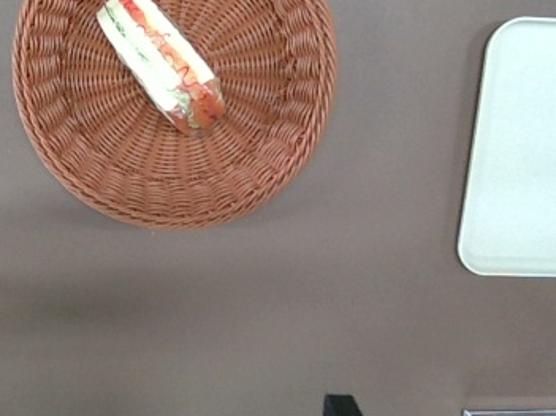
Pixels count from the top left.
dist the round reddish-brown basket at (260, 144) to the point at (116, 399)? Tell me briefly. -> They're about 32.9 centimetres apart.
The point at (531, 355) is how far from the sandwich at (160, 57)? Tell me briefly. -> My estimate is 53.0 centimetres.
